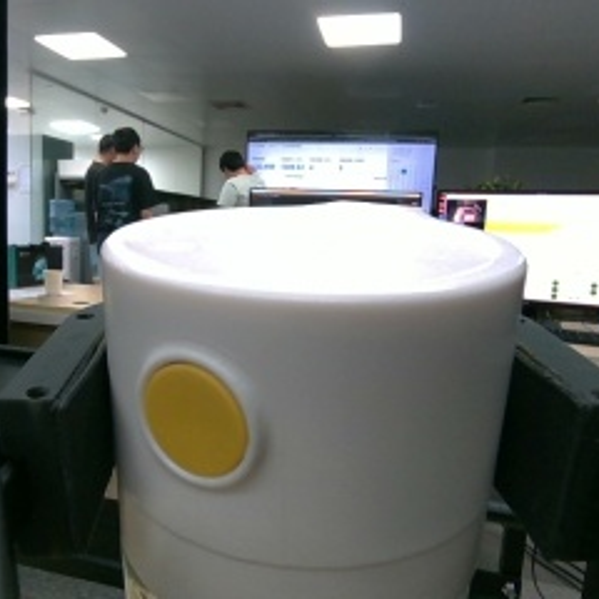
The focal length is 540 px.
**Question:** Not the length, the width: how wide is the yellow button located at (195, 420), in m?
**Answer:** 0.013 metres.

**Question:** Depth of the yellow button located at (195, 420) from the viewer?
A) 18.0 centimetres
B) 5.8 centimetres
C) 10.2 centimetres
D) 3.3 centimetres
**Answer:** B

